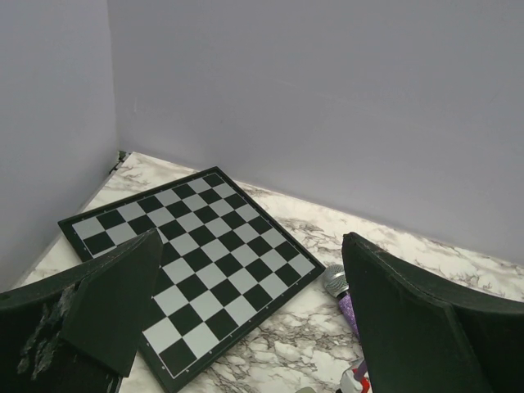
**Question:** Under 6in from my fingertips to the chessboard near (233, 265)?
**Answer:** no

